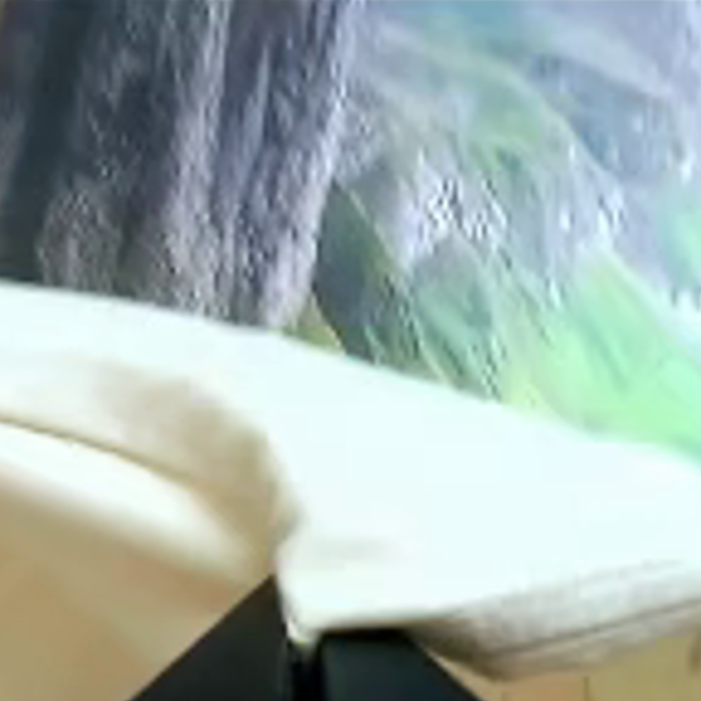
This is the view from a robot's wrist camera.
Operator: how far away is the spot at pixel (625, 143) from the camera in this shot
Reply in plain English.
Robot: The depth of the spot at pixel (625, 143) is 36.2cm.
Operator: distance from camera to the spot at pixel (445, 348)? Reply in plain English.
Robot: From the lens, the spot at pixel (445, 348) is about 36.8cm away.
Operator: What distance is there between the spot at pixel (367, 679) and the spot at pixel (387, 216)? Reply in plain English.
Robot: The direct distance between the spot at pixel (367, 679) and the spot at pixel (387, 216) works out to 27.7cm.
Operator: Which is nearer in depth, the spot at pixel (387, 216) or the spot at pixel (367, 679)? Reply in plain English.
Robot: Of the spot at pixel (387, 216) and the spot at pixel (367, 679), the shallower in depth is the spot at pixel (367, 679).
Operator: Judging from the image, how far is the spot at pixel (333, 80) from the spot at pixel (625, 143)? Reply in plain English.
Robot: The Euclidean distance from the spot at pixel (333, 80) to the spot at pixel (625, 143) measures 10.8cm.
Operator: Estimate the distance from the camera to the spot at pixel (60, 177). Reply in plain English.
Robot: The spot at pixel (60, 177) appears at a camera distance of 45.0cm.
Operator: distance from camera to the spot at pixel (163, 90)? Reply in plain English.
Robot: The spot at pixel (163, 90) has a depth from the camera of 44.1cm.
Operator: Less than 22cm from the camera: is that where the spot at pixel (333, 80) is?
Robot: no
